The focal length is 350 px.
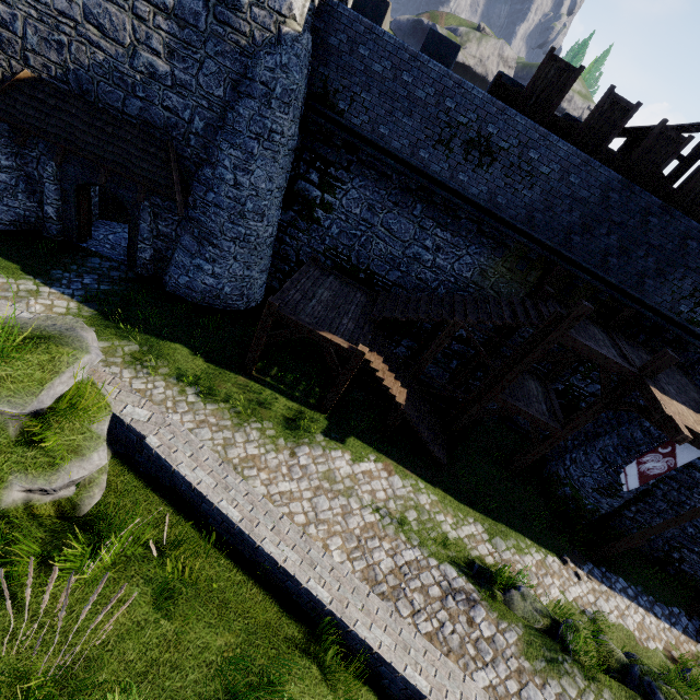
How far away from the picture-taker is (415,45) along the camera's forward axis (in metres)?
67.6

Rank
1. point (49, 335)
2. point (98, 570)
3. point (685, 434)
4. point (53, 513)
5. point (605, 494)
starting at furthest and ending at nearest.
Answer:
1. point (605, 494)
2. point (685, 434)
3. point (49, 335)
4. point (53, 513)
5. point (98, 570)

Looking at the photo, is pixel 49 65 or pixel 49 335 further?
pixel 49 65

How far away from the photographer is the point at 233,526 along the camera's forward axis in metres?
4.55

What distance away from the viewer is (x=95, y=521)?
423cm

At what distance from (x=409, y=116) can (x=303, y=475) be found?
11563 mm

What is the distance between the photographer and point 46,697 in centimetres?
294

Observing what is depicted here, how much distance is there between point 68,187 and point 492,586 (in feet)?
61.8

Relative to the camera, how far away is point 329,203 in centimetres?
1359

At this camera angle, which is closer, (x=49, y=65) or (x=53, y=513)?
(x=53, y=513)

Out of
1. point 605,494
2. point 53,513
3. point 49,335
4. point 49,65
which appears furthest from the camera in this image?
point 605,494

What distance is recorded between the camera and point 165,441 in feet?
15.9

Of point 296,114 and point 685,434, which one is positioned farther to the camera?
point 296,114

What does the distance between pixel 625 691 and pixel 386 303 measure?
1201 cm

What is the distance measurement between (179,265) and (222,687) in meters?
12.9

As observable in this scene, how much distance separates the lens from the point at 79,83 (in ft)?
34.2

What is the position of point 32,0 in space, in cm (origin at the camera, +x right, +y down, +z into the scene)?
(-848, -933, 934)

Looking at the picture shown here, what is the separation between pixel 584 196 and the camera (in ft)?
36.4

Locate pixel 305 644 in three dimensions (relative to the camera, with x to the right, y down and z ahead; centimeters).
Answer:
(-54, 357, 424)

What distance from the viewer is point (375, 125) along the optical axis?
11.4 metres

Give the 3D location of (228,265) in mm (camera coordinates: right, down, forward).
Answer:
(-4451, -3094, 12773)

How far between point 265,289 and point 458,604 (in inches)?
525

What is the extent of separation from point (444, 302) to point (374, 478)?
6380 millimetres
